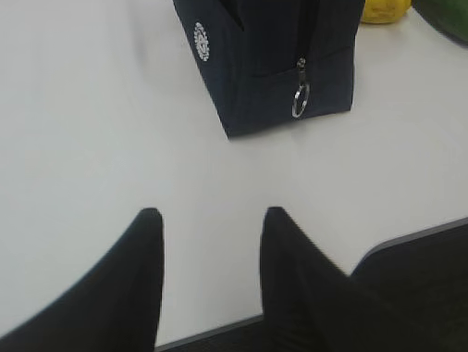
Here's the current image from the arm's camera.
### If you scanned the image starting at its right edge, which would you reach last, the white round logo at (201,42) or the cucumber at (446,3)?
The white round logo

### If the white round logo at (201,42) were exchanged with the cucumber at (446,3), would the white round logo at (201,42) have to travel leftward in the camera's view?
No

